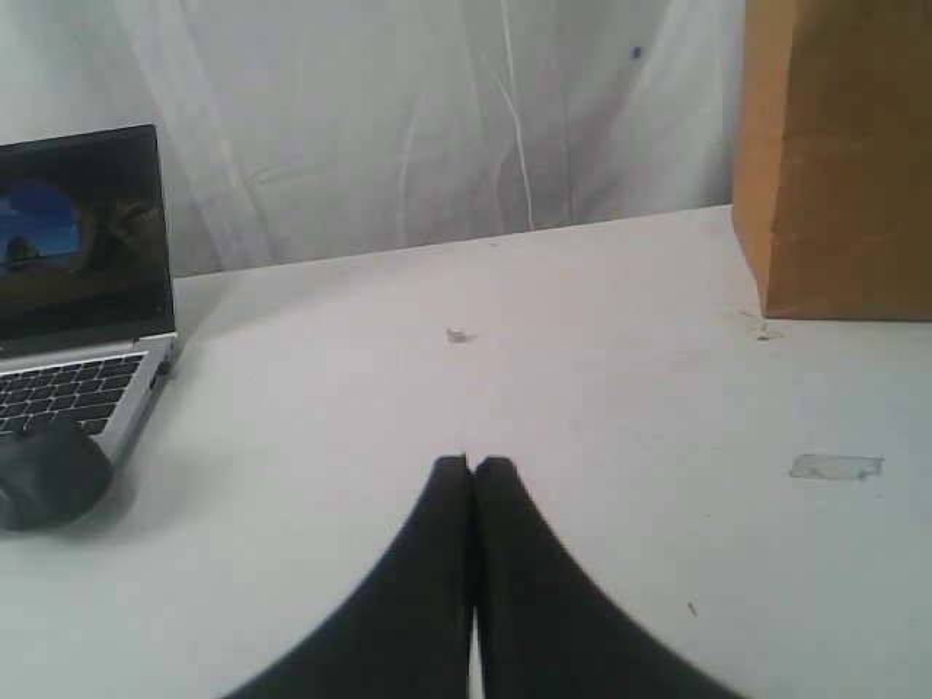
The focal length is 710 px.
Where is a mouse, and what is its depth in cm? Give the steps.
Location: (44, 472)
Opposite edges: (56, 417), (56, 526)
Size in pixels = 526 - 417 = 109 px
Actual size: about 7.3 cm
Depth = focal length * actual size / size in pixels = 710 * 7.3 / 109 = 47.6 cm
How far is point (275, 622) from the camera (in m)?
0.375
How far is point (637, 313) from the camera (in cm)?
59.4
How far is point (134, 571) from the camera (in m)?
0.418
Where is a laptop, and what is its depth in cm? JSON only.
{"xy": [80, 278], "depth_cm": 63.4}
